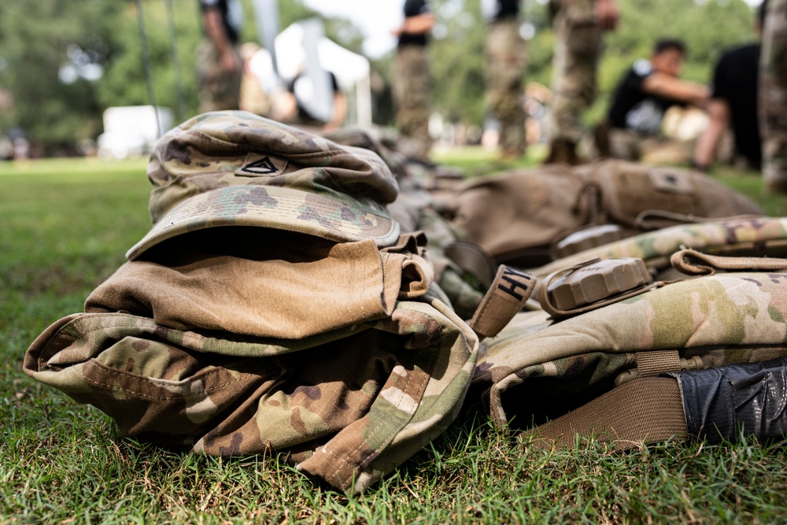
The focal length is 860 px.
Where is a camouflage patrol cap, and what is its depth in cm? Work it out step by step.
Position in the image: (265, 182)
Edge pixels: (147, 172), (395, 194)
Apparent size = √((395 - 147)² + (194 - 172)²) = 249 px
Actual size ≈ 19.9 cm
Distance = focal length · actual size / apparent size = 860 · 19.9 / 249 = 68.7 cm
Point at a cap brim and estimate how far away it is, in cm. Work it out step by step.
Position in the image: (275, 216)
Edge pixels: (126, 253), (397, 223)
Apparent size = √((397 - 126)² + (253 - 223)²) = 273 px
Actual size ≈ 20.1 cm
Distance = focal length · actual size / apparent size = 860 · 20.1 / 273 = 63.3 cm
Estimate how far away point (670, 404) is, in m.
0.600
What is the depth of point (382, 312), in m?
0.564
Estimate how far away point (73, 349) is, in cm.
58.1
